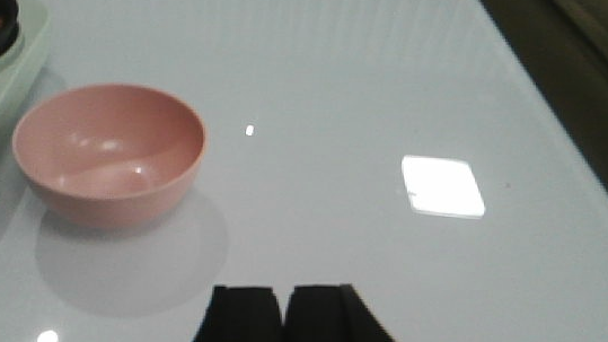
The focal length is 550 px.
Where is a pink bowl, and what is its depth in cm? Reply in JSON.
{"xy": [109, 154], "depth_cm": 43.8}
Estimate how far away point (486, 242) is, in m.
0.46
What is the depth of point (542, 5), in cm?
131.2
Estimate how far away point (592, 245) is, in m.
0.47
